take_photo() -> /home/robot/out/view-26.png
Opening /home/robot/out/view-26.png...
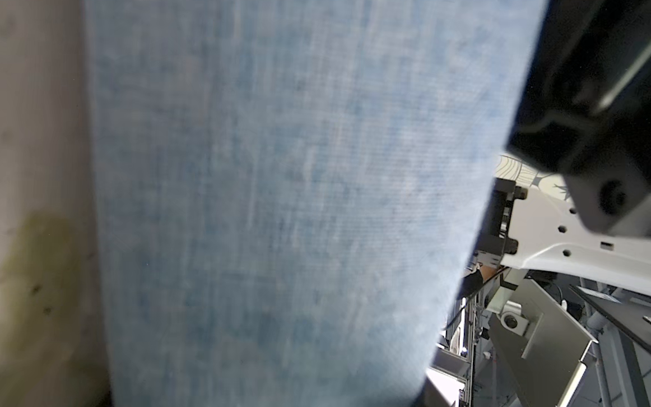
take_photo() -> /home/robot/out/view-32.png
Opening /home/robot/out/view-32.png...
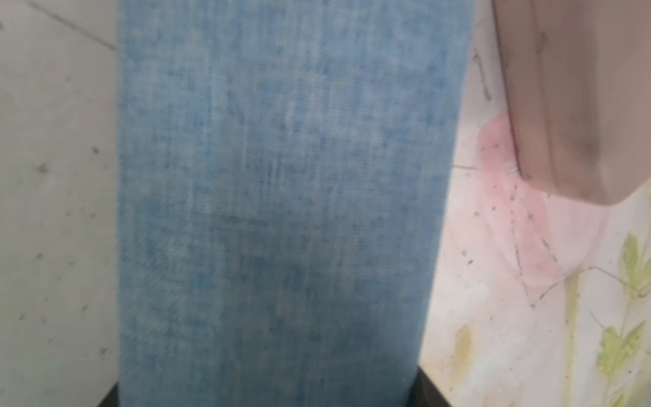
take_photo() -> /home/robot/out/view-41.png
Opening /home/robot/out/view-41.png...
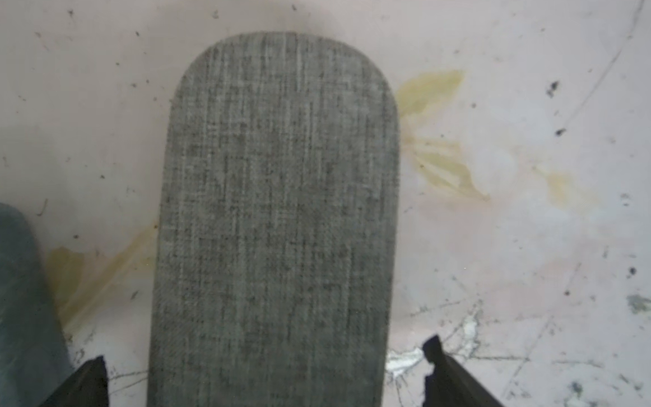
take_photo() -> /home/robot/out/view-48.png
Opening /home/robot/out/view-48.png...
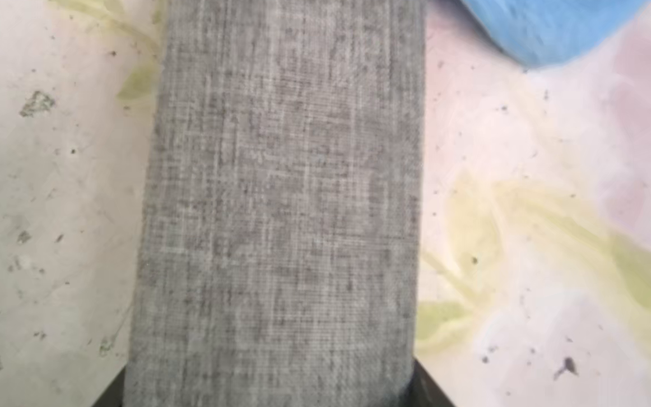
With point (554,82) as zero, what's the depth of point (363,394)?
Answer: approx. -5.5 centimeters
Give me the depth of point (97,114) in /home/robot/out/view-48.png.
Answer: approx. 9.9 centimeters
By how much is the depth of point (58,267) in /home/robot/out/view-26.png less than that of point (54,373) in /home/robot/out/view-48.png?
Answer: 3.7 centimeters
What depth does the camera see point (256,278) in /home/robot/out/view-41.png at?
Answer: approx. 9.0 centimeters
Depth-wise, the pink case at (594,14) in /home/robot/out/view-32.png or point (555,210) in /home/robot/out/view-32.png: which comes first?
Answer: the pink case at (594,14) in /home/robot/out/view-32.png
